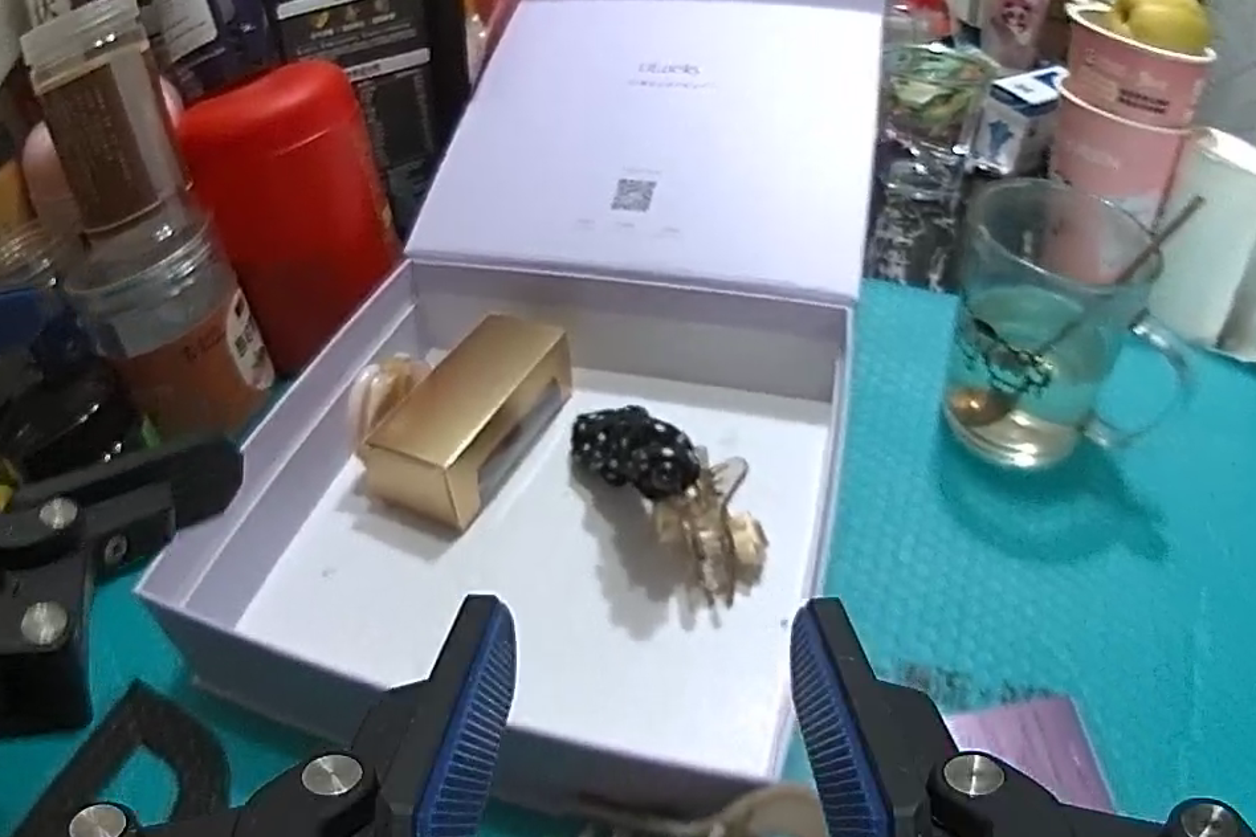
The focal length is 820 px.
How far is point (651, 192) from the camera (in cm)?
38.3
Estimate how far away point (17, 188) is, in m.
0.332
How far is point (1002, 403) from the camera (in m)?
0.325
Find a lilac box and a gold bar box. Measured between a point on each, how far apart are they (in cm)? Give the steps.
Lilac box: pixel (651, 180), depth ≈ 38.6 cm
Gold bar box: pixel (467, 425), depth ≈ 32.1 cm
Gap across the image ≈ 13.8 cm
Depth gap = 38.6 - 32.1 = 6.5 cm
Total distance = sqrt(gap across the image^2 + depth gap^2) = sqrt(13.8^2 + 6.5^2) = 15.3 cm
